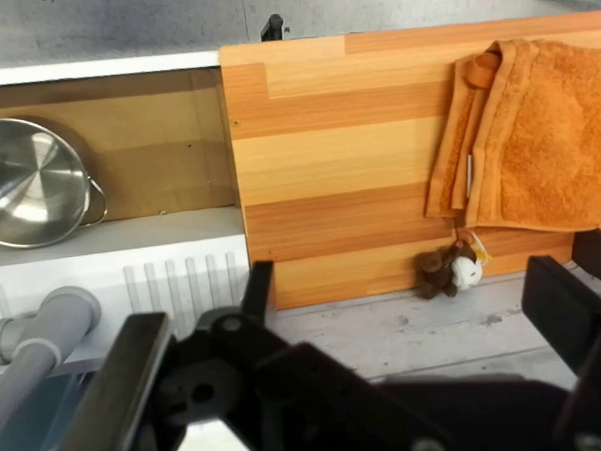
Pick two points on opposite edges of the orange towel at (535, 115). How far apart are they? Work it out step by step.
Real span ≈ 16.6 cm
Opposite edges: (520, 227), (546, 41)
Apparent span = sqrt((546 - 520)^2 + (227 - 41)^2) = 188 px
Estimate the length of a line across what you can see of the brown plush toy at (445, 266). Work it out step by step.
Real span ≈ 4.6 cm
Opposite edges: (444, 249), (449, 296)
Apparent span = sqrt((449 - 444)^2 + (296 - 249)^2) = 47 px
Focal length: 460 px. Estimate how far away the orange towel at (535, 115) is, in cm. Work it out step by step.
Depth = focal length * real span / apparent span = 460 * 16.6 / 188 = 40.6 cm
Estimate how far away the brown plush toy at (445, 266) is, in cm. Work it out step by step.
Depth = focal length * real span / apparent span = 460 * 4.6 / 47 = 45.0 cm
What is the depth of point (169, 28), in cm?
89.4
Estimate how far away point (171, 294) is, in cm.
42.8
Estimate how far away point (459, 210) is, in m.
0.44
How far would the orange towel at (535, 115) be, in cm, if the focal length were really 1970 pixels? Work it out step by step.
Depth = focal length * real span / apparent span = 1970 * 16.6 / 188 = 173.9 cm
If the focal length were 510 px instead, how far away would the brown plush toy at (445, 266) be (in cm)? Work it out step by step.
Depth = focal length * real span / apparent span = 510 * 4.6 / 47 = 49.9 cm
